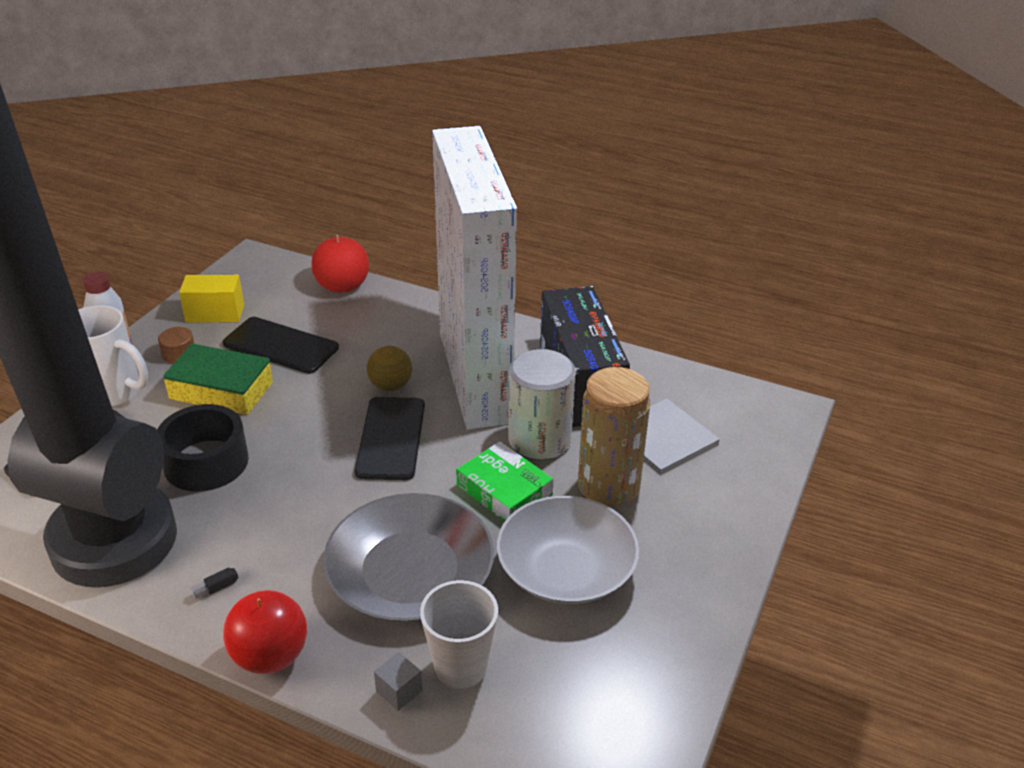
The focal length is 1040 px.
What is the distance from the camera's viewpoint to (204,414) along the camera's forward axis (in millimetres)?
1202

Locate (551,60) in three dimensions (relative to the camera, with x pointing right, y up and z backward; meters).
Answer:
(0.144, 1.177, -3.796)

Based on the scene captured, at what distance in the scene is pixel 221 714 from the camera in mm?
1637

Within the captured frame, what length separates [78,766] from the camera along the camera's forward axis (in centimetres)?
156.3

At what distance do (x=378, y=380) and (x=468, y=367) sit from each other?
0.464 feet

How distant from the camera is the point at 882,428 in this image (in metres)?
2.198

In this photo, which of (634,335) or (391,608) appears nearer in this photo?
(391,608)

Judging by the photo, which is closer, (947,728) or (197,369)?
(197,369)

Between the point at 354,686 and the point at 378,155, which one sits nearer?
the point at 354,686

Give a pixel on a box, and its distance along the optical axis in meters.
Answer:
(475, 272), 1.114 meters

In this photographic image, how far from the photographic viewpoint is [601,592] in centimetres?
103.5

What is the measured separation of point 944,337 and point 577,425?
1539 millimetres

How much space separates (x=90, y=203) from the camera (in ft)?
9.579

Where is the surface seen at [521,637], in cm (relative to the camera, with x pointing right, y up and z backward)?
(0.9, -24.5, -100.8)

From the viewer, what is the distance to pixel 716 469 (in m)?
1.199

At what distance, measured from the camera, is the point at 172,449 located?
114.3cm

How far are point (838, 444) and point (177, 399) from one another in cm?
139.8

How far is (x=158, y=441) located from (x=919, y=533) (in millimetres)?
1465

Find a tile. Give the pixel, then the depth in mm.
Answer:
(674,437), 1228 mm
